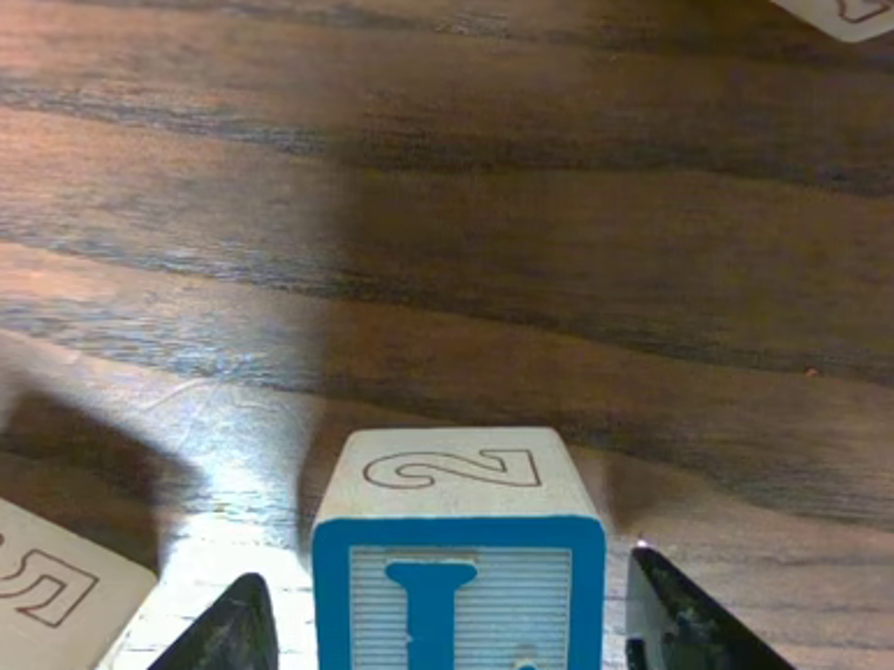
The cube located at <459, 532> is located 1 in from the end effector's fingertips.
